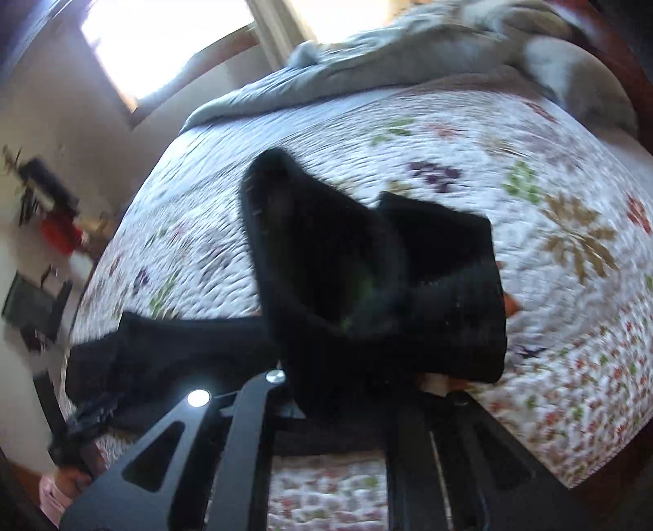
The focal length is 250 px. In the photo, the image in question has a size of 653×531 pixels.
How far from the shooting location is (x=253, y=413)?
0.199ft

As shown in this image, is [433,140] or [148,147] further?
[148,147]

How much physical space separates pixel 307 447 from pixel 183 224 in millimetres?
546

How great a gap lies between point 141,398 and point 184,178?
780 millimetres

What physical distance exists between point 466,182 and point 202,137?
1220 millimetres

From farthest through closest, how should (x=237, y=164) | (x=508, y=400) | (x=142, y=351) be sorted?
1. (x=237, y=164)
2. (x=142, y=351)
3. (x=508, y=400)

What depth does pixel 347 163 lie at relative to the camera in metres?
0.410

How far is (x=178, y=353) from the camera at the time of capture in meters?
0.288

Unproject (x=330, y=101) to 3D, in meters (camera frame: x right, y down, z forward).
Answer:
(0.008, -0.549, 0.691)

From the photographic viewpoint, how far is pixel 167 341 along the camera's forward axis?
11.95 inches

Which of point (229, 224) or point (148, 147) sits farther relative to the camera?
point (148, 147)

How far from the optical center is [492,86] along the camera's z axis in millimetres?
396

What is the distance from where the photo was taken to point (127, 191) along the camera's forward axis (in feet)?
5.758

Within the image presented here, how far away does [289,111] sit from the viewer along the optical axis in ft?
2.577

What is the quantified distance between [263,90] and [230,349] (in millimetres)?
1018

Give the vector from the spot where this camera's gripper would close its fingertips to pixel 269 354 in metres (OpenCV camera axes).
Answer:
(-0.062, 0.053, 0.117)

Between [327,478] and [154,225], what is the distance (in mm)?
751

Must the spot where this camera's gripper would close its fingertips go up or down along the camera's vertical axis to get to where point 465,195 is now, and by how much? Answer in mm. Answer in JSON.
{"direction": "up", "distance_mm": 129}

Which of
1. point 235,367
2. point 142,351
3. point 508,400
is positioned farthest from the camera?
point 142,351

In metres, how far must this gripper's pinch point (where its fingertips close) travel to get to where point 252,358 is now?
0.160

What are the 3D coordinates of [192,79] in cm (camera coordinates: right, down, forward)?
(-108.6, -150.4, 134.7)

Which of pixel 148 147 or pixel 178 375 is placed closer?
pixel 178 375

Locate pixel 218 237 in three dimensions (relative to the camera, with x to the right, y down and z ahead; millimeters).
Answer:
(-196, -56, 416)

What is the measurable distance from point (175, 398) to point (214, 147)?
0.940 m

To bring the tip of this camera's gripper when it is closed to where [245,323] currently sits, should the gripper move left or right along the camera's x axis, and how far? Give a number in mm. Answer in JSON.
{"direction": "left", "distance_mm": 98}

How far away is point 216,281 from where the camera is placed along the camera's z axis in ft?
1.153

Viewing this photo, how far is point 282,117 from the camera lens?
29.98 inches
